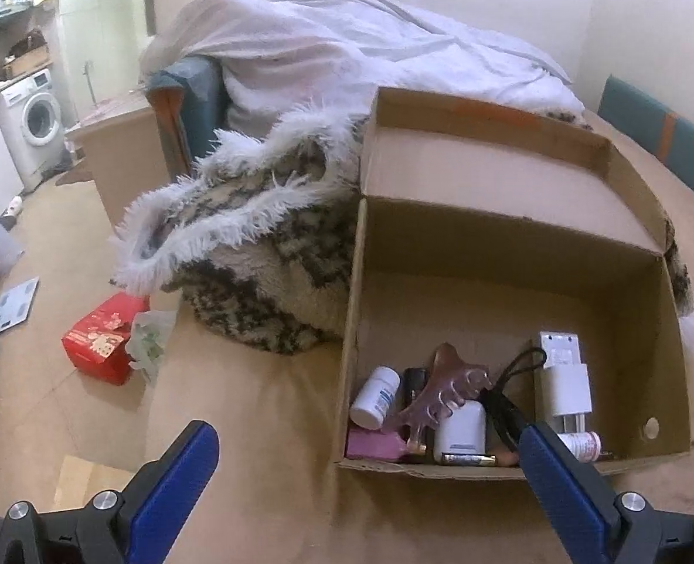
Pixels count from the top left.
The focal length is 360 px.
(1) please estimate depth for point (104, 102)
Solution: 772 mm
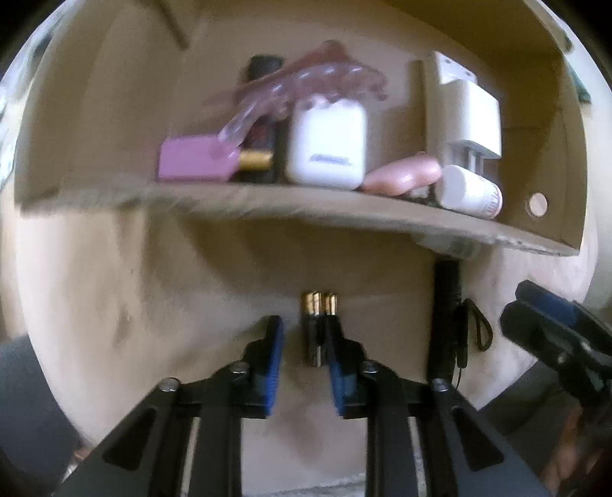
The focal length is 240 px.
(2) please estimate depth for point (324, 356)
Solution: 108 mm
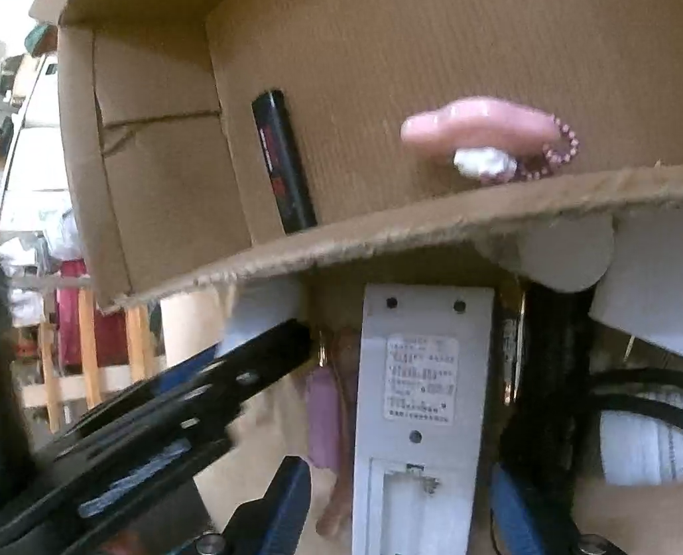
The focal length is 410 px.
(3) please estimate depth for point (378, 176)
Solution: 169 mm
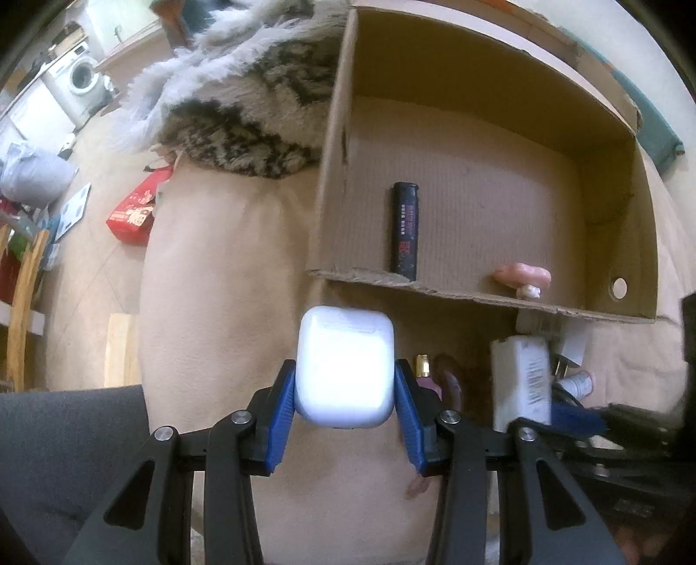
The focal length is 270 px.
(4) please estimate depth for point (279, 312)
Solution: 182 mm
